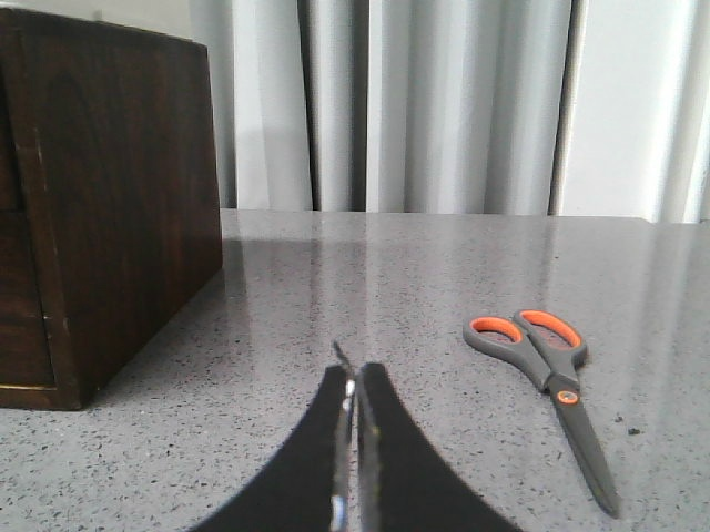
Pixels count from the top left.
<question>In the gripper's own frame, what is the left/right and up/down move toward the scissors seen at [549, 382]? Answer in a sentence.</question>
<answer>The sideways and vertical offset from the gripper's axis to the scissors seen at [549, 382] is 11.5 cm to the right and 11.4 cm down.</answer>
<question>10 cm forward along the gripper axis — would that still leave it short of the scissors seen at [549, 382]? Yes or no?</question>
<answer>Yes</answer>
